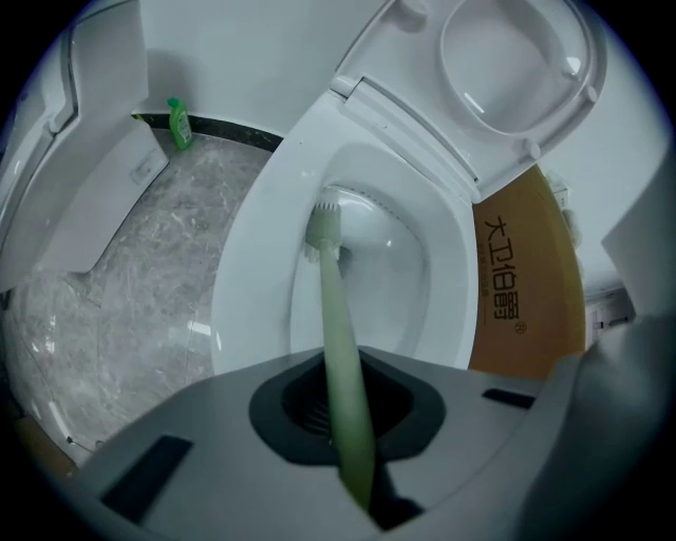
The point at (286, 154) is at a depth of 0.13 m.
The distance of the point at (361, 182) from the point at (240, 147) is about 0.62 m.
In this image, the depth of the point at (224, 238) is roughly 0.45 m.
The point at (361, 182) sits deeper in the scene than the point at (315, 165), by 0.11 m.
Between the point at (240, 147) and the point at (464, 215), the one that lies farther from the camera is the point at (240, 147).
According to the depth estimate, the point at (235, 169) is 0.48 m from the camera.
